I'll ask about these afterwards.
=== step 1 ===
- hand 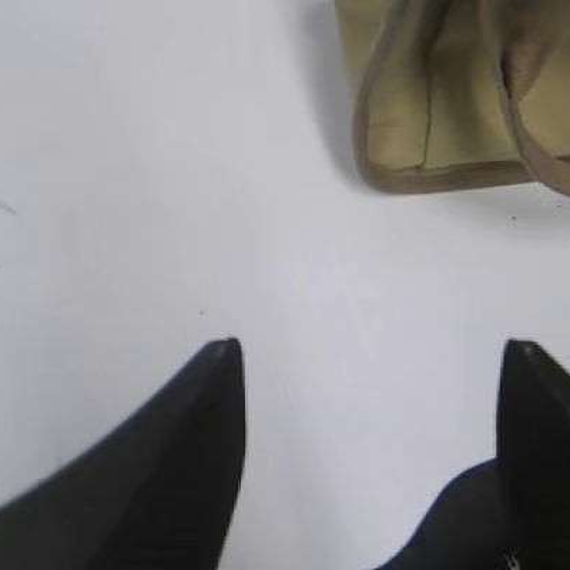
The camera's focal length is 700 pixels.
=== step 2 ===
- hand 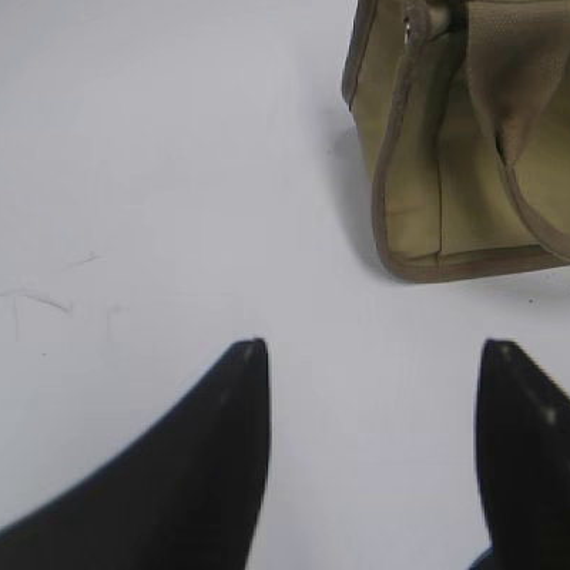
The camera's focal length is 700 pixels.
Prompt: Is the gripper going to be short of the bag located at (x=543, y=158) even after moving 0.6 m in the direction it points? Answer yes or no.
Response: No

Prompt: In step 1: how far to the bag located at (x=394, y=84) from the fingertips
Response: 0.236 m

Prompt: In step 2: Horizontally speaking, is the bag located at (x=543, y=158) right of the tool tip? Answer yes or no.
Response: Yes

